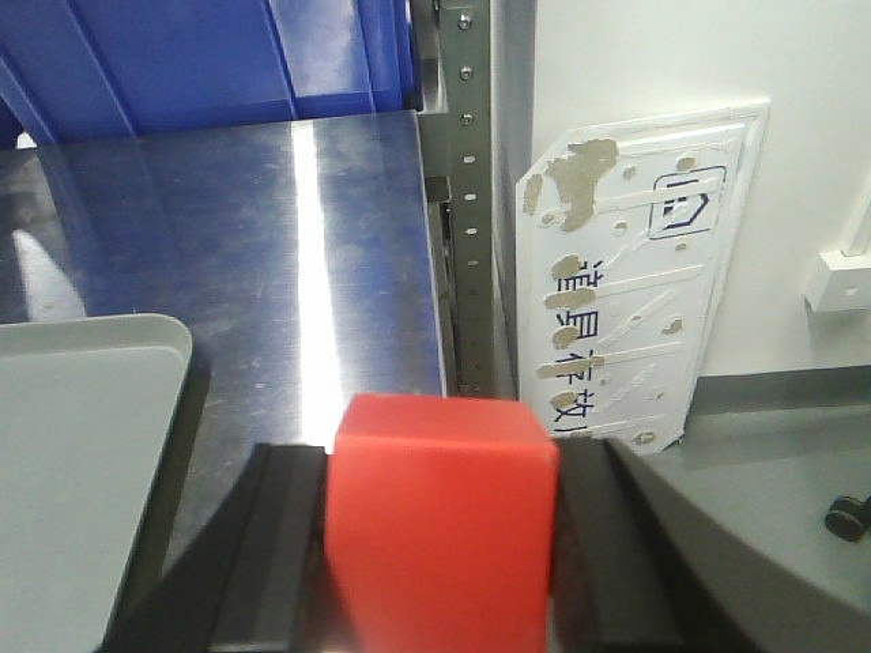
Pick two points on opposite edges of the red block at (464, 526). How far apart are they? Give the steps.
Physical size ≈ 3.1 cm
Edges: (327, 521), (551, 530)
Apparent size = √((551 - 327)² + (530 - 521)²) = 224 px
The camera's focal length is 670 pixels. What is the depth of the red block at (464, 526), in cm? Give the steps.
Distance = focal length · physical size / apparent size = 670 · 3.1 / 224 = 9.3 cm
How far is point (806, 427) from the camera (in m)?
1.181
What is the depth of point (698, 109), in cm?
79.7
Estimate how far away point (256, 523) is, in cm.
8.8
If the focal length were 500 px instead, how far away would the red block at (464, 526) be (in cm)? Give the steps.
Distance = focal length · physical size / apparent size = 500 · 3.1 / 224 = 6.9 cm
